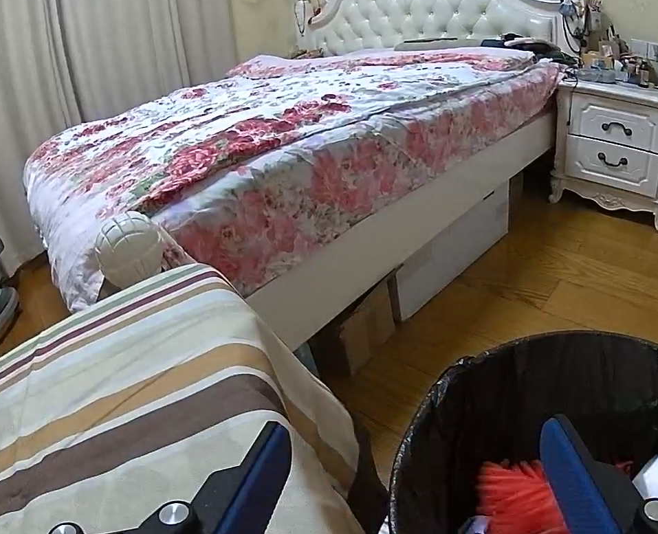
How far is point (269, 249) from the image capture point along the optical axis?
696mm

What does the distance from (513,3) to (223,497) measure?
2.20 meters

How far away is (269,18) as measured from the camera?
282.1 centimetres

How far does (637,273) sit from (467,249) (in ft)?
1.96

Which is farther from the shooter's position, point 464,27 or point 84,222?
point 464,27

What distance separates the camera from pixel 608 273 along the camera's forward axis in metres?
1.16

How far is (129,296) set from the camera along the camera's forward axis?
13.27 inches

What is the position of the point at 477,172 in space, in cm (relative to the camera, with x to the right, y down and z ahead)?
(41.3, -28.0, 113.5)

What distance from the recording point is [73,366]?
0.27 metres

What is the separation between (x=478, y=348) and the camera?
1023mm

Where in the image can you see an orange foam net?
(513,498)

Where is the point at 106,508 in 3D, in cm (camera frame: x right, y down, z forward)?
(-11.8, 11.2, 16.4)

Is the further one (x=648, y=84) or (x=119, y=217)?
(x=648, y=84)

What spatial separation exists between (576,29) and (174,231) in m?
1.85

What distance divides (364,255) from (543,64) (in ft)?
3.80

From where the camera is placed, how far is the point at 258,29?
2924 mm

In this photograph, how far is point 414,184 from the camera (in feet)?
3.07

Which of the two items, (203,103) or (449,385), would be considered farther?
(203,103)

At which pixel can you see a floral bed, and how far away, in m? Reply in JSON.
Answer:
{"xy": [306, 148], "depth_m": 0.712}

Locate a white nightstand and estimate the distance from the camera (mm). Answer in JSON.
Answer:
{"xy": [616, 141], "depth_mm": 1281}
